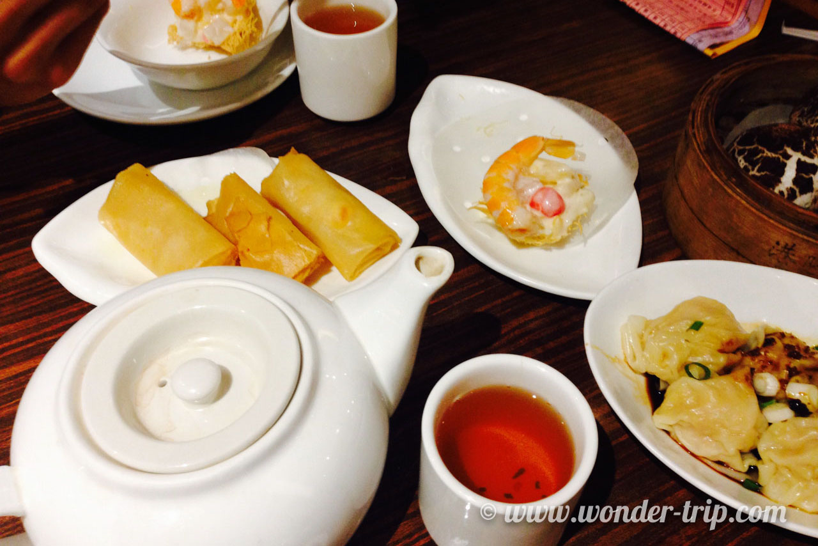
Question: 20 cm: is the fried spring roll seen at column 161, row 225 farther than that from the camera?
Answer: yes

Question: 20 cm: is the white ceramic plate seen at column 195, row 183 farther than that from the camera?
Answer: yes

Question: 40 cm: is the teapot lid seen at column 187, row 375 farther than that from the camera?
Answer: no

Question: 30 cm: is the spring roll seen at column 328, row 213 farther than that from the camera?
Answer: yes

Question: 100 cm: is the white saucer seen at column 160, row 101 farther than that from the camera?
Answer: no

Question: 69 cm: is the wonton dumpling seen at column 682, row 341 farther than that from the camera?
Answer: no

